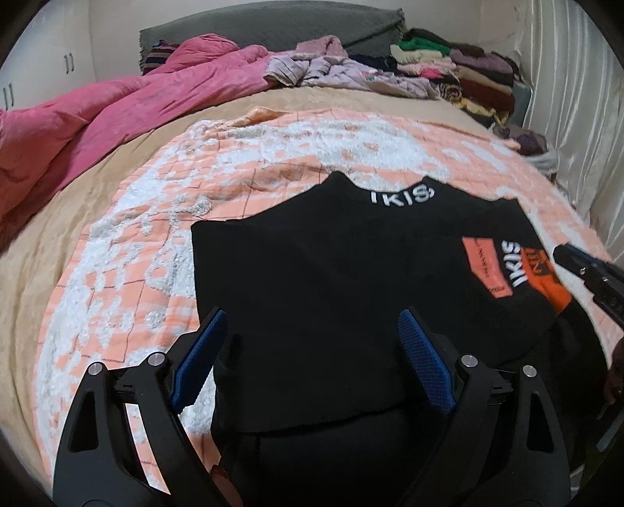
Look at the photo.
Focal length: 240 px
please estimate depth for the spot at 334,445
9.9cm
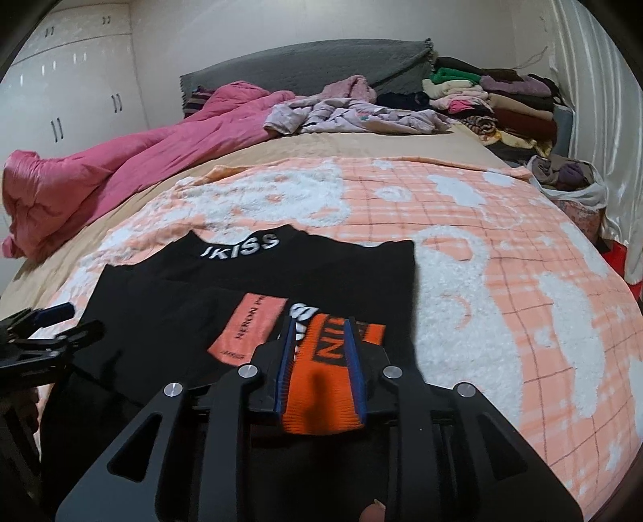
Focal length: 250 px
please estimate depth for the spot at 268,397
6.7cm
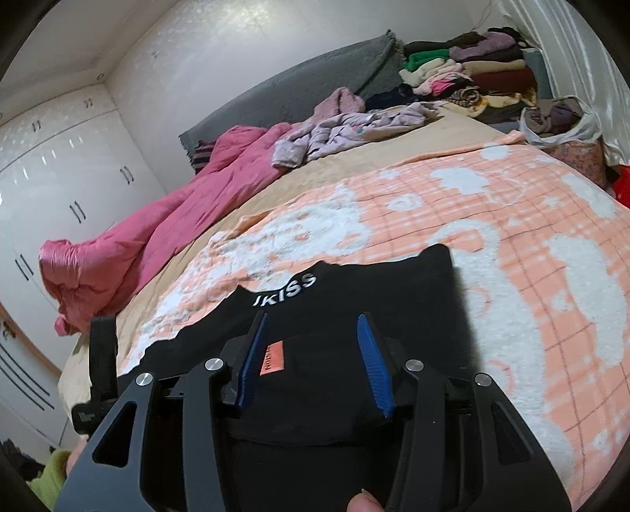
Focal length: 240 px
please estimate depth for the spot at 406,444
4.4cm
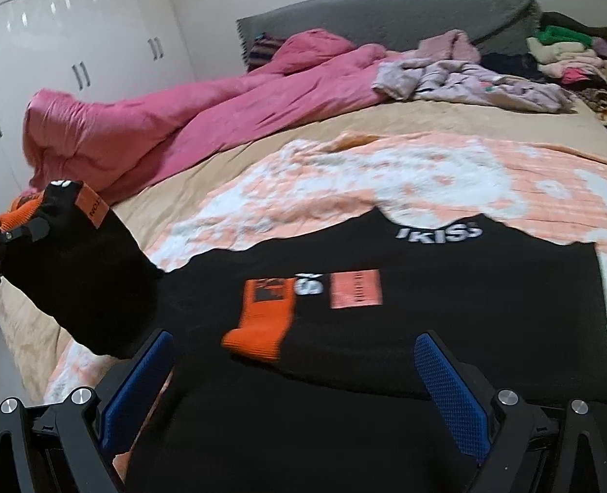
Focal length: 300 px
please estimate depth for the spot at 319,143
64.2cm
